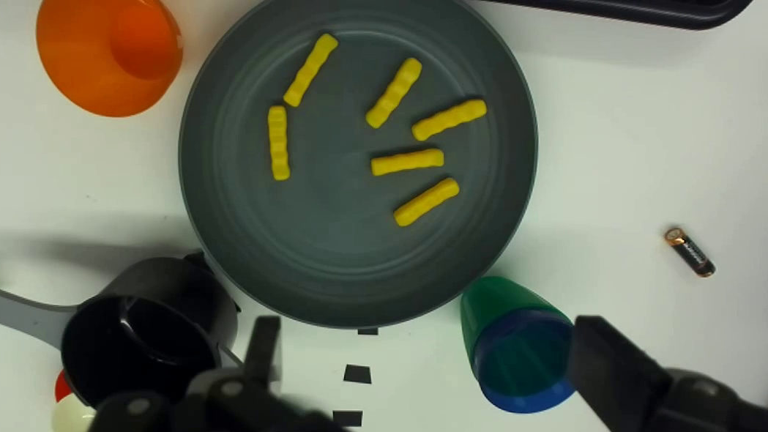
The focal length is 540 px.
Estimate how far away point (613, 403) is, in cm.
13.4
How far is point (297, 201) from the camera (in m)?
0.416
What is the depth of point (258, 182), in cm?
41.0
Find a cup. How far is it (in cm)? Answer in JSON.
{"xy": [517, 381], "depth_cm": 40.5}
